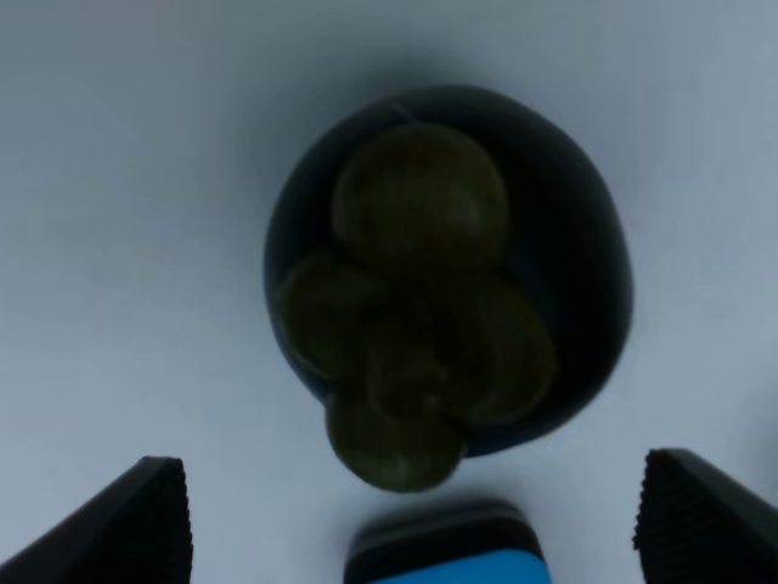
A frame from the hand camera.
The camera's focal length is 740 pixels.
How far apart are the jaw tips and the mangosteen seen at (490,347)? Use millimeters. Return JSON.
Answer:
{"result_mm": 36}
